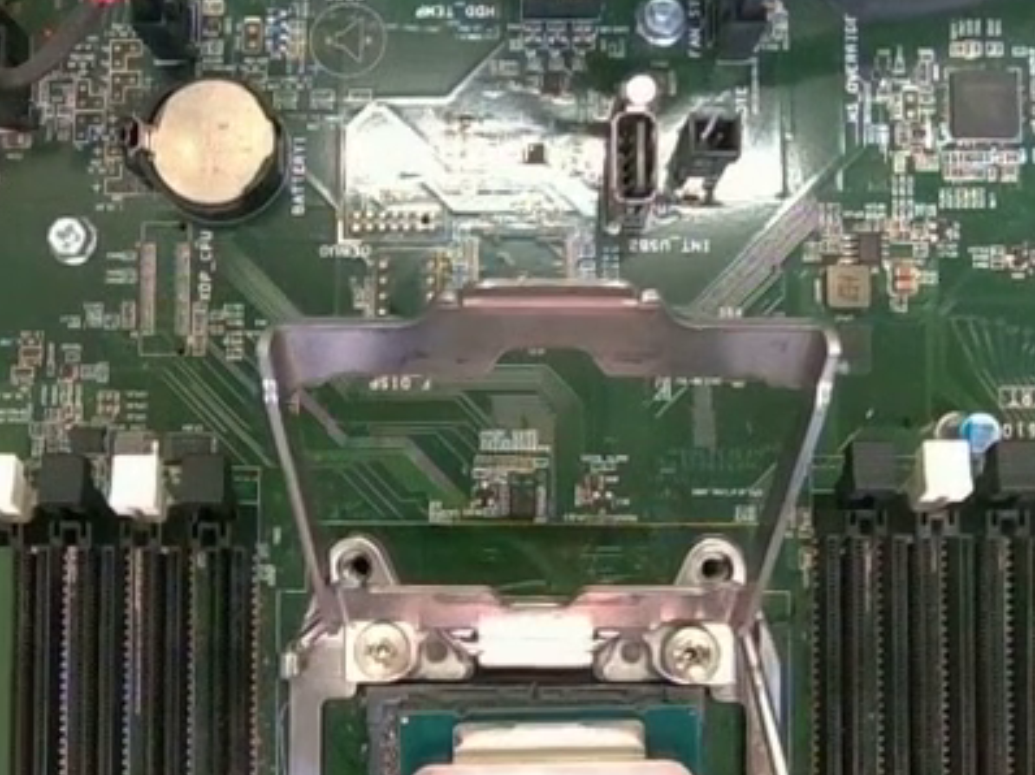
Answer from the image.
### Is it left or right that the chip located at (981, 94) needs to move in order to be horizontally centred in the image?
left

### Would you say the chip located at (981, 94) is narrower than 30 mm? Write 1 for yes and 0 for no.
1

